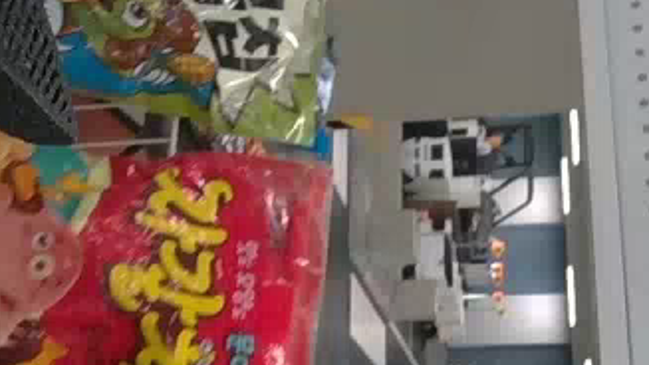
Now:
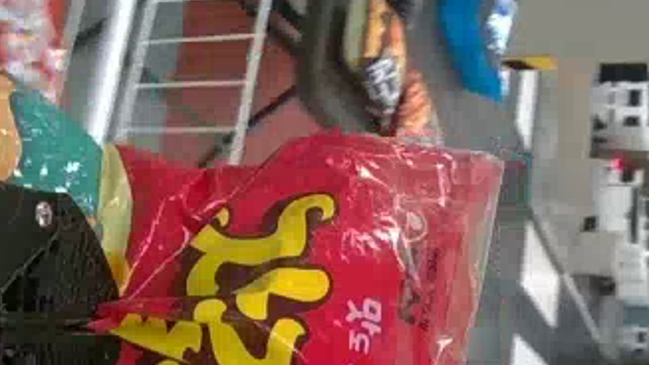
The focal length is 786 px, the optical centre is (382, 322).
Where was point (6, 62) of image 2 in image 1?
out of view
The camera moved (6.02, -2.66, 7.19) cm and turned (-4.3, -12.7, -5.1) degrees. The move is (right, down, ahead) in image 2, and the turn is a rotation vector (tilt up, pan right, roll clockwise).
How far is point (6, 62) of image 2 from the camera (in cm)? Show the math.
In image 1: out of view, so can't triangulate
Depth ~ 40.2 cm
